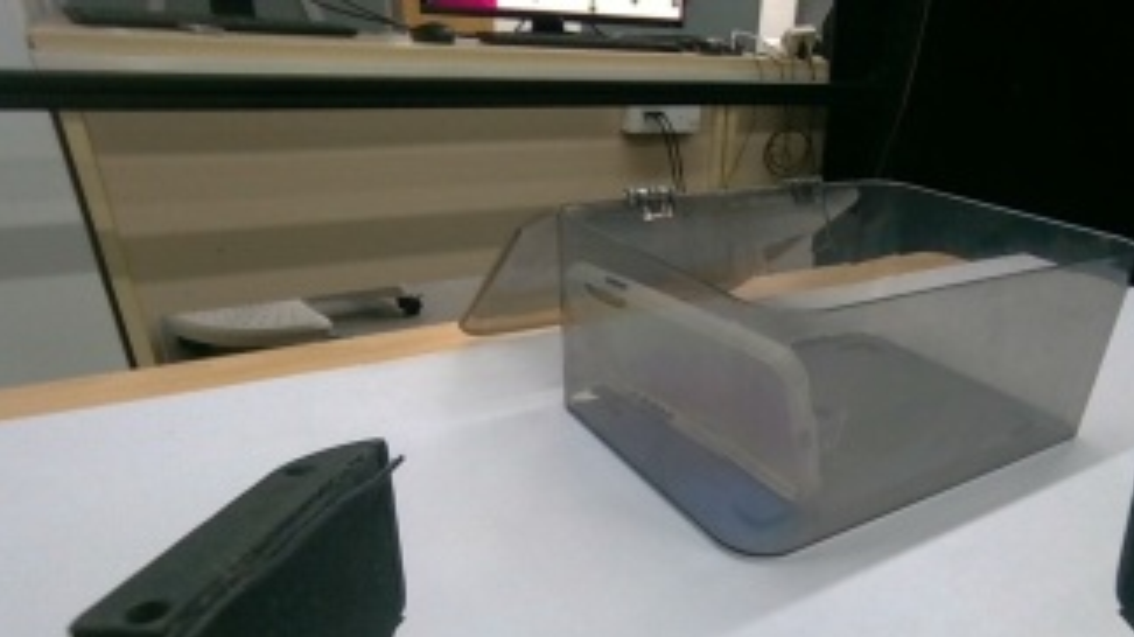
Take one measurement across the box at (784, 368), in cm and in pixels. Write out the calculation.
Real span ≈ 25.3 cm
Edges: (564, 378), (1099, 356)
Apparent span = √((1099 − 564)² + (378 − 356)²) = 535 px
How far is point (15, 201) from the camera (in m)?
1.050
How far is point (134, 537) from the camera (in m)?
0.272
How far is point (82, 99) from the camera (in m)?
0.837
